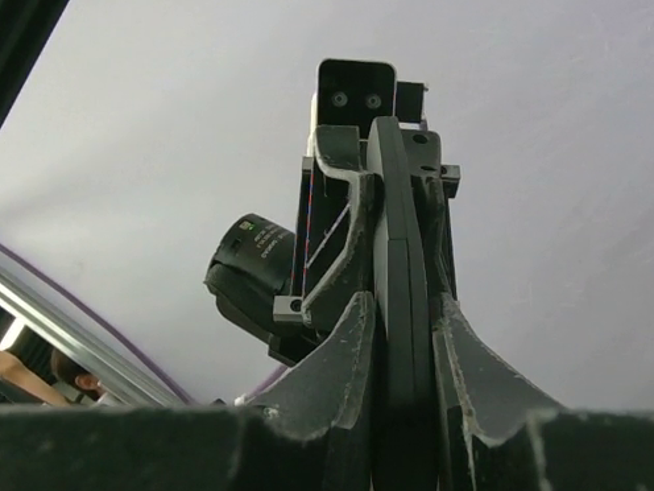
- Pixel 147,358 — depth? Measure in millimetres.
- 877mm, roughly.
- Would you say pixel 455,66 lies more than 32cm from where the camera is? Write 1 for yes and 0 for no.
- 1
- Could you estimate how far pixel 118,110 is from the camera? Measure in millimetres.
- It's 804mm away.
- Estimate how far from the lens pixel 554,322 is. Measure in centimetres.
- Somewhere near 72.7cm.
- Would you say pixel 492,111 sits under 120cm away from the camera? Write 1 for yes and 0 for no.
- 1
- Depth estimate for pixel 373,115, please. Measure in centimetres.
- About 30.6cm from the camera.
